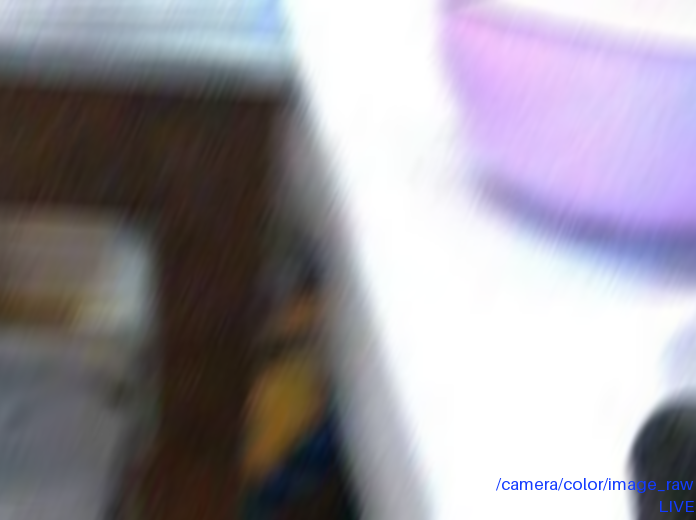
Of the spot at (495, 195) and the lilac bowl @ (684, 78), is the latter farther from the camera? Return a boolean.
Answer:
false
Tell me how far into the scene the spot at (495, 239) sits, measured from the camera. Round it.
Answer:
31 centimeters
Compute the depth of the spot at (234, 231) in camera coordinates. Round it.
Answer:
53 centimeters
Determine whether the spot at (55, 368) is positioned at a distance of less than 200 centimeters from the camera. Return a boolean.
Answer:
true
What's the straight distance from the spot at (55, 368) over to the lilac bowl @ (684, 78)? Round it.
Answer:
85 centimeters
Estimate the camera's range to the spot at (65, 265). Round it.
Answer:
107 centimeters
